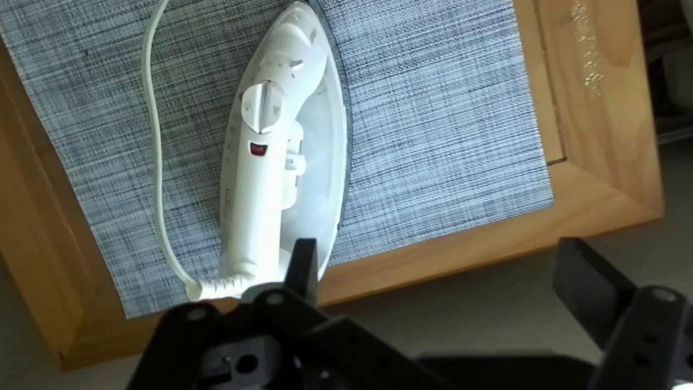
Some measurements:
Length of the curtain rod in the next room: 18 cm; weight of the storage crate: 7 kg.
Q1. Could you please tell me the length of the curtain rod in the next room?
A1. The curtain rod in the next room is 18 cm long.

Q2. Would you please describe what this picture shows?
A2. A white clothes iron with a cord lies on a grey-blue woven mat on a wooden surface, with black gripper parts at the bottom of the view.

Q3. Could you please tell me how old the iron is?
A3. I'm sorry, but I can't tell the iron's age from a photo.

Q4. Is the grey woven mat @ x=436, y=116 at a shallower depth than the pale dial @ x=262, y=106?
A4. no

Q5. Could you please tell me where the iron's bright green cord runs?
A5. The cord is actually white, not green.

